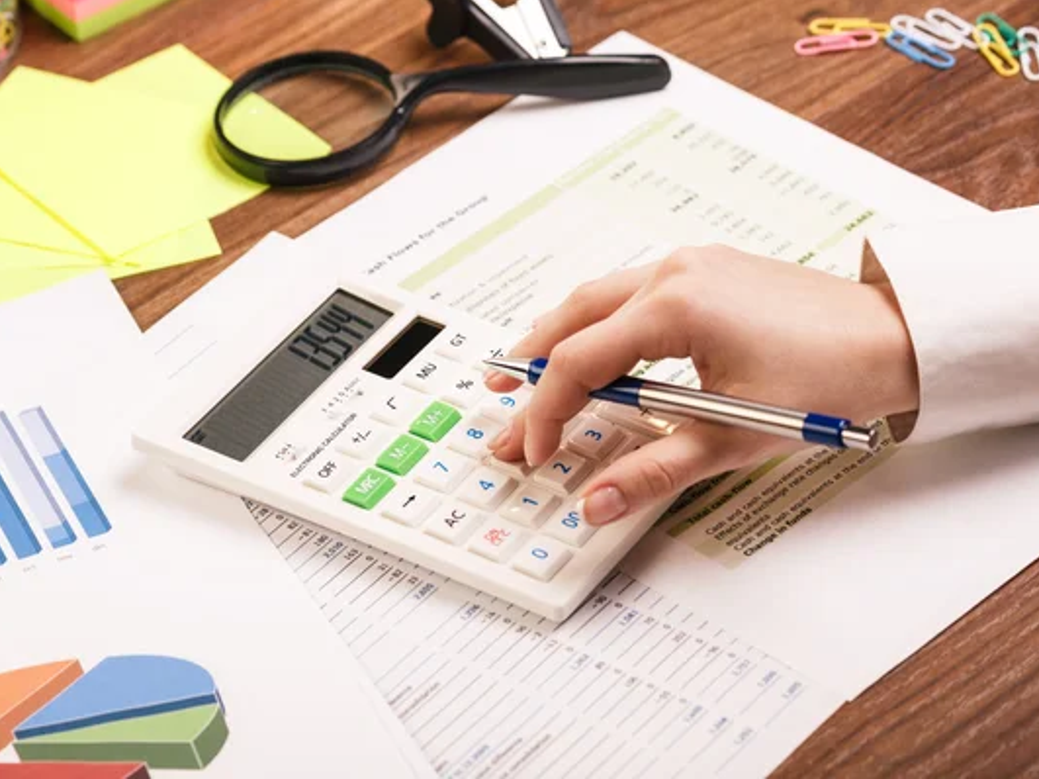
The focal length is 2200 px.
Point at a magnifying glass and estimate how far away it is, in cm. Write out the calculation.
Position in the image: (386, 106)
Opposite edges: (214, 134), (664, 59)
Apparent size = √((664 − 214)² + (134 − 59)²) = 456 px
Actual size ≈ 18.6 cm
Depth = focal length × actual size ÷ apparent size = 2200 × 18.6 ÷ 456 = 89.7 cm
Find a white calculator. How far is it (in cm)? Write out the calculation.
Position in the image: (402, 445)
Opposite edges: (194, 366), (640, 535)
Apparent size = √((640 − 194)² + (535 − 366)²) = 477 px
Actual size ≈ 16.3 cm
Depth = focal length × actual size ÷ apparent size = 2200 × 16.3 ÷ 477 = 75.2 cm
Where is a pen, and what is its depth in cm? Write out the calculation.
Position in the image: (711, 406)
Opposite edges: (488, 363), (875, 441)
Apparent size = √((875 − 488)² + (441 − 363)²) = 395 px
Actual size ≈ 12.7 cm
Depth = focal length × actual size ÷ apparent size = 2200 × 12.7 ÷ 395 = 70.7 cm
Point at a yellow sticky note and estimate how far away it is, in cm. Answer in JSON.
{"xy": [106, 159], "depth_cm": 88.8}
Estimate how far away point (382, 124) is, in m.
0.888
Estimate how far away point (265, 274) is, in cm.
83.7
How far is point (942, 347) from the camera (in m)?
0.733
